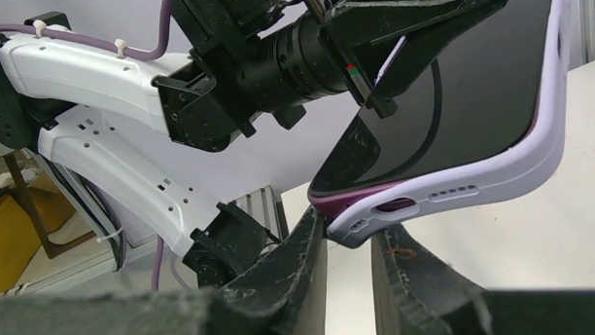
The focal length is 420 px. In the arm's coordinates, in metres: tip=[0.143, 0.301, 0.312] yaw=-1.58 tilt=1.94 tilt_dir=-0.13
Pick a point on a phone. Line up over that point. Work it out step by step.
Phone: pixel (465, 149)
Going straight down, the gripper lands at: (351, 210)
Error right in the image ≈ 0.039 m
Error up in the image ≈ -0.033 m, ignoring height (the point only appears above the landing spot because of the viewpoint)
Image right, in the arm's axes = (cos(yaw), sin(yaw)) = (cos(-1.58), sin(-1.58)) = (-0.009, -1.000)
Image up, in the arm's axes = (-sin(yaw), cos(yaw)) = (1.000, -0.009)
Move = error right · image right + error up · image up = 0.039 · (-0.009, -1.000) + (-0.033) · (1.000, -0.009) = (-0.033, -0.039) m
Goal = tip + move = (0.143, 0.301) + (-0.033, -0.039) = (0.110, 0.262) m
Length of the move = √((-0.033)² + (-0.039)²) = 0.051 m
Lined up already (within 0.02 m)? 0.051 ≥ 0.02, so no
